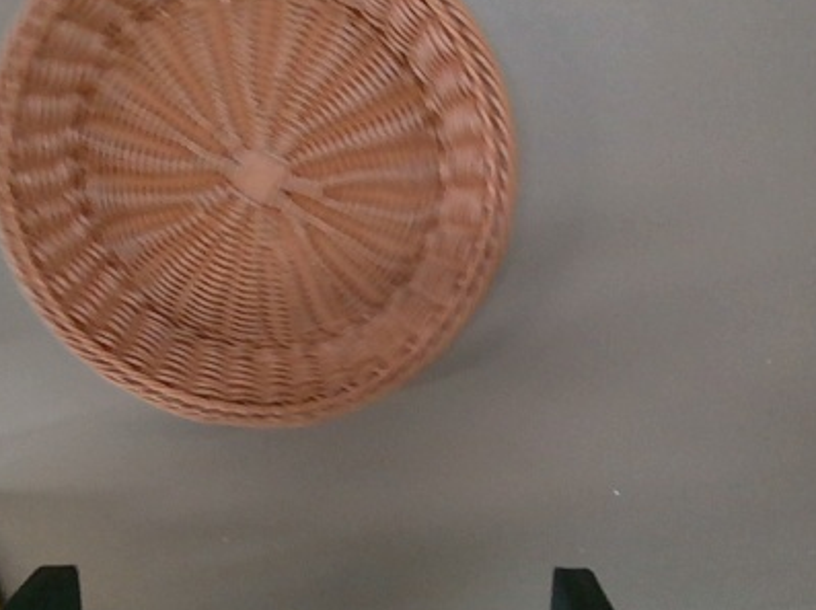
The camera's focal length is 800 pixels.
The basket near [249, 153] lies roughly 35.6 centimeters from the fingertips.
